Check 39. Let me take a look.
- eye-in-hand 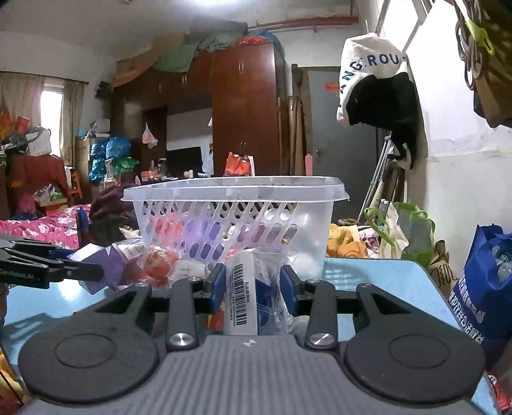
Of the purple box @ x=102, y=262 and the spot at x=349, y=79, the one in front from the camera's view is the purple box @ x=102, y=262.
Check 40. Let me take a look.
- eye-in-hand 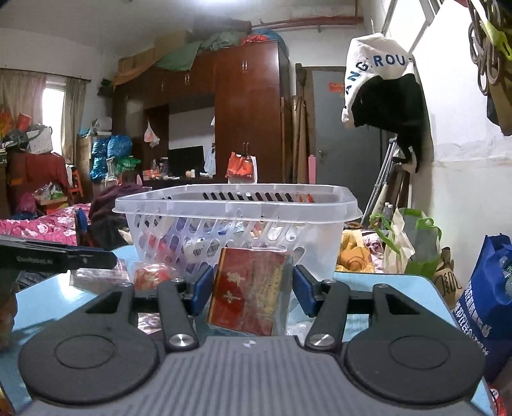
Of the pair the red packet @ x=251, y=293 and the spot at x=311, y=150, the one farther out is the spot at x=311, y=150.
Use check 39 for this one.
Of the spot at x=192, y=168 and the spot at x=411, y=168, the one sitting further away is the spot at x=192, y=168.
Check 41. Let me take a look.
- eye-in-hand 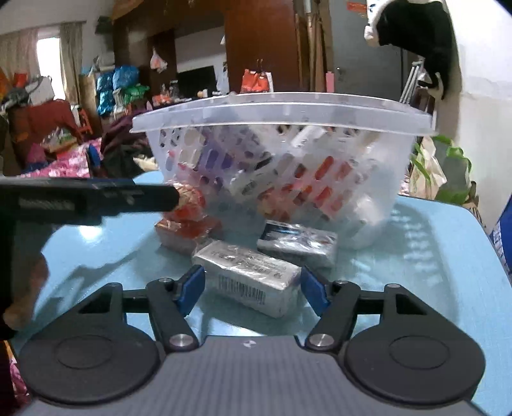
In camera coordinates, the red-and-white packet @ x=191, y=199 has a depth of 0.20m.
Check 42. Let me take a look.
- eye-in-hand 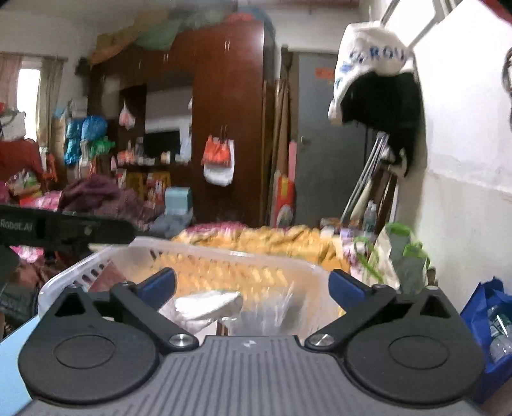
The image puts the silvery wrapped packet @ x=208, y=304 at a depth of 0.25m.
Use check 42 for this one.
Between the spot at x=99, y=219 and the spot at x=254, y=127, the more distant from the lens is the spot at x=254, y=127.
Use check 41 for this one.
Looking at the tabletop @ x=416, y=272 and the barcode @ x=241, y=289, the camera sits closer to the barcode.
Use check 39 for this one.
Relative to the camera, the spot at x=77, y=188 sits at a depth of 2.93m.
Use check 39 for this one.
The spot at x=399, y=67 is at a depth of 1.03m.
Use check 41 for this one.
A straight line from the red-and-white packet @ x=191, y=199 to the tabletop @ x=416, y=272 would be 0.21m long.
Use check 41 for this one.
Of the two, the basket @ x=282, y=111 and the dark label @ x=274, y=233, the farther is the dark label.
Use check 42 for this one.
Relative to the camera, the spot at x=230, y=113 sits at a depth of 2.29m.
